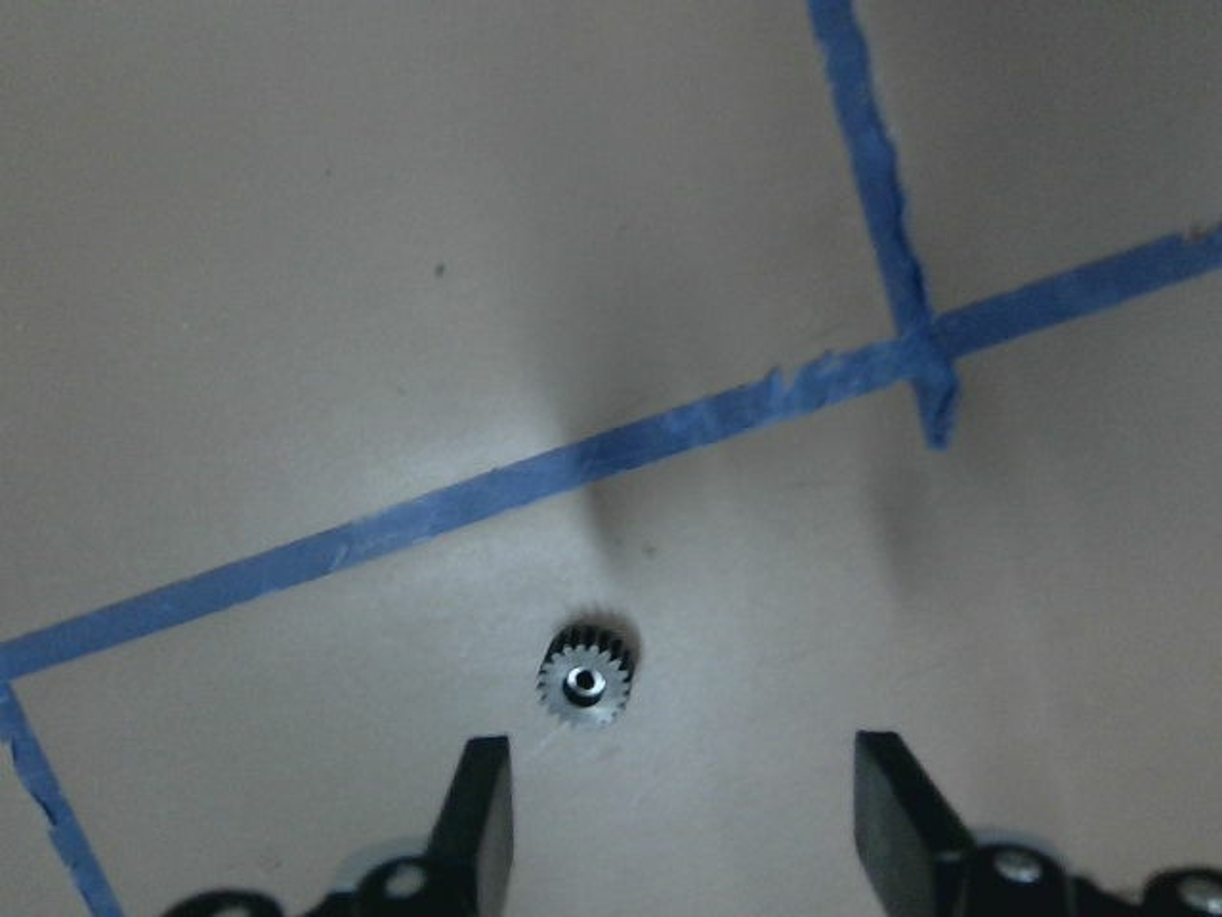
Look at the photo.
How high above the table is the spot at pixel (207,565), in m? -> around 0.000 m
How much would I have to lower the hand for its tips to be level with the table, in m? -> around 0.051 m
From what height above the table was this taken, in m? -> around 0.196 m
